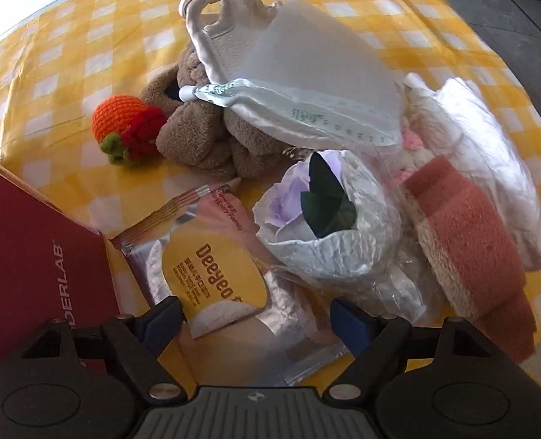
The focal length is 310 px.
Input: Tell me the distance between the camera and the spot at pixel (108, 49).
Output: About 23.4cm.
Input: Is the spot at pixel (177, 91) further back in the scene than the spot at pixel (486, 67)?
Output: No.
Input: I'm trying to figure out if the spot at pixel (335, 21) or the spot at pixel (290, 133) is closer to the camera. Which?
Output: The spot at pixel (290, 133).
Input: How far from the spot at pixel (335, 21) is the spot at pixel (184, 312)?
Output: About 20.6cm.
